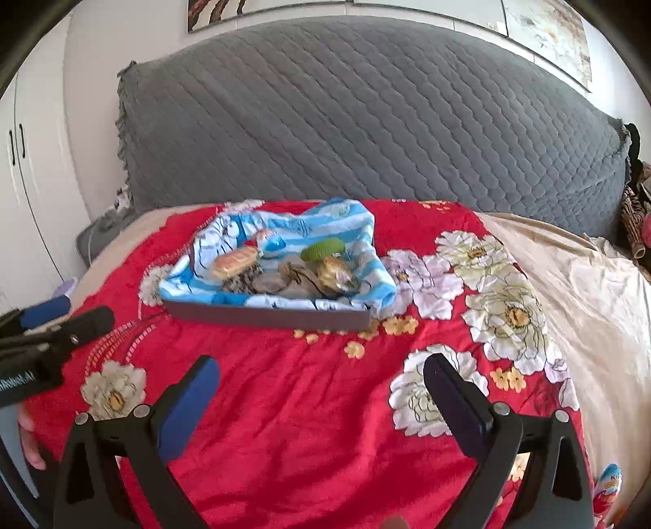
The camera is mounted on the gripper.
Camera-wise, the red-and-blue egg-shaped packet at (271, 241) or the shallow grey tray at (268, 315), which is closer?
The shallow grey tray.

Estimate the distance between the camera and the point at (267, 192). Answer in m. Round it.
0.66 m.

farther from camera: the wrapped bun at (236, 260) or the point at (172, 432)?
The wrapped bun at (236, 260).

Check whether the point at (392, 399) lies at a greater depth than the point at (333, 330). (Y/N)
N.

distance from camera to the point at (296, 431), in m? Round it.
0.21 m.

